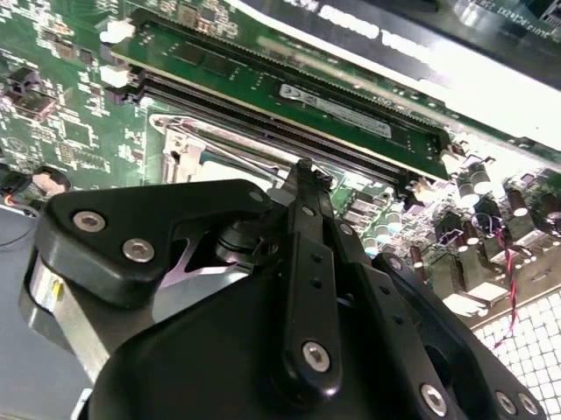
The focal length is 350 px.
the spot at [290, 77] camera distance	6 in.
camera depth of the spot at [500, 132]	3 in.
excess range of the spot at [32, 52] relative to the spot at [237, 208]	2 in.
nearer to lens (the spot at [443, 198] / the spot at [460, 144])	The spot at [460, 144].
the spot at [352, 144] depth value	5 in.
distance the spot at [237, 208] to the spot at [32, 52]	5 in.
